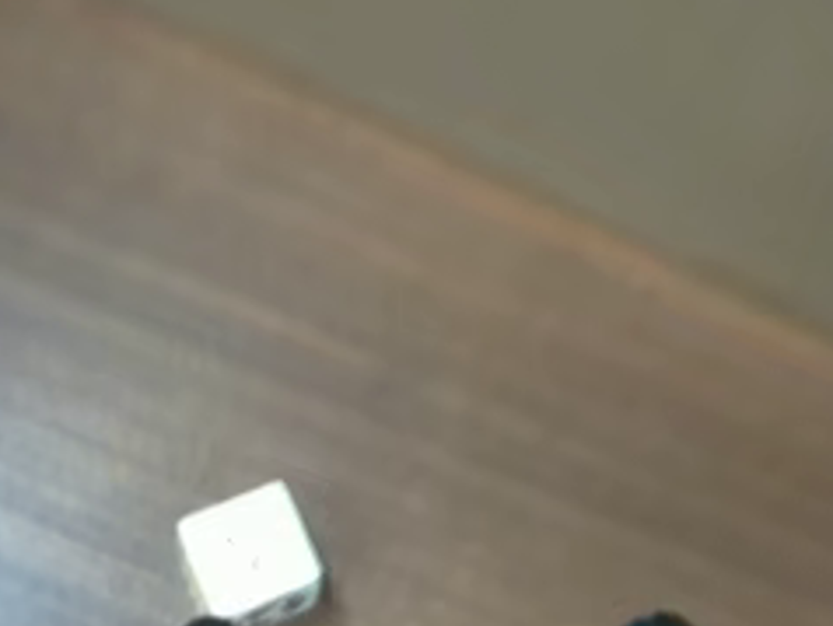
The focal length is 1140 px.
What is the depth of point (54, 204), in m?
0.391
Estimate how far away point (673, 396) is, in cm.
39.1
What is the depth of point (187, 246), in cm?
39.1
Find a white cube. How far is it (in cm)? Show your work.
Position in the image: (246, 547)
Opposite edges: (192, 585), (309, 538)
Apparent size = √((309 − 192)² + (585 − 538)²) = 126 px
True size ≈ 3.3 cm
Distance = focal length × true size / apparent size = 1140 × 3.3 / 126 = 29.9 cm
